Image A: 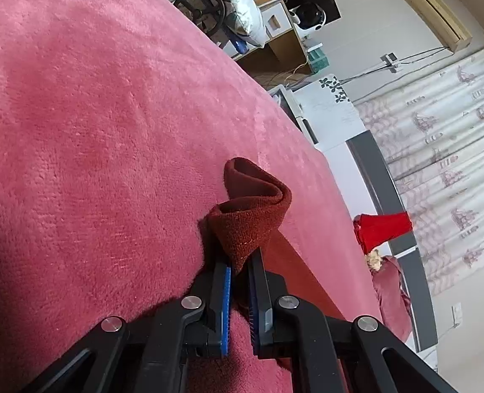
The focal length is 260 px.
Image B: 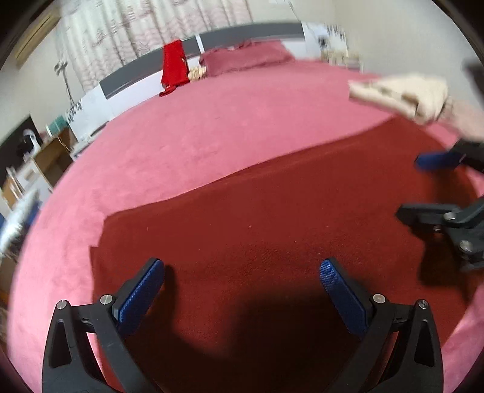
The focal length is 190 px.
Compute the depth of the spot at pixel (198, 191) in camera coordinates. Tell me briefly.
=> Somewhere near 0.15 m.
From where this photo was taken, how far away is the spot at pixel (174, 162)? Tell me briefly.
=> About 0.20 m from the camera.
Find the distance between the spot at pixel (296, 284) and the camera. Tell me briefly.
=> About 0.09 m from the camera.
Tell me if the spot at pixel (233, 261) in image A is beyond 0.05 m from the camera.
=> yes
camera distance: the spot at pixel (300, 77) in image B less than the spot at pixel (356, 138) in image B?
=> no
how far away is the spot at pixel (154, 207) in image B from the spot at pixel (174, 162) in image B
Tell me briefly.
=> About 0.07 m, straight-line.
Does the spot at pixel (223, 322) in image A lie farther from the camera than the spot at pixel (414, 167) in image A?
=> no
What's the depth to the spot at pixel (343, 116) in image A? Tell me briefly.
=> Maybe 1.62 m.
